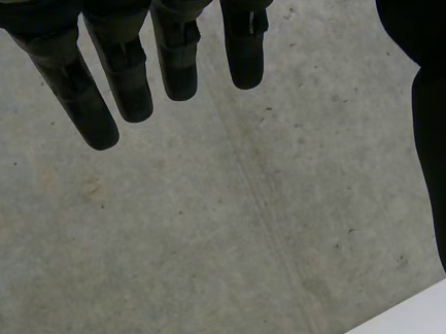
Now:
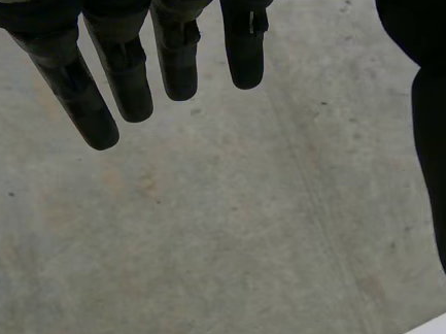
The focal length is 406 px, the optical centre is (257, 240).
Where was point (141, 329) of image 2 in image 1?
out of view
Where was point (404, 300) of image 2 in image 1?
[348, 299]
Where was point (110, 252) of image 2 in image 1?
[53, 257]
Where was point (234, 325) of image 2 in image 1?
[182, 328]
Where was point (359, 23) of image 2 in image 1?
[303, 30]
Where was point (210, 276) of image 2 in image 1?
[157, 280]
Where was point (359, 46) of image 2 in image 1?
[303, 53]
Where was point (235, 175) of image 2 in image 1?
[181, 179]
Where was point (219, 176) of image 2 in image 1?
[165, 180]
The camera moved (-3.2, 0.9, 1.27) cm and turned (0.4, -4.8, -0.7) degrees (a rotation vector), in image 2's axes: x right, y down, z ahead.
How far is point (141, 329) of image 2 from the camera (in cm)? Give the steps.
In image 1: out of view, so can't triangulate
Estimated depth ≈ 64.6 cm
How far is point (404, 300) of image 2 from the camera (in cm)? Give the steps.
In image 1: (348, 299)
Lens distortion: small
With the camera's turn undone = (348, 299) rotated by (-0.4, 4.8, 0.7) degrees = (384, 305)
Shift in x = 384 - 404 = -20 px
Pixels from centre = 384 - 257 = 127 px
Depth = (focal length * move right - pixels from centre * move ahead) / shift = (406 * (-3.2) - 127 * 1.27) / (-20) = (-1299.2 - 161.29) / (-20) = -1460.49 / (-20) = 73.0 cm
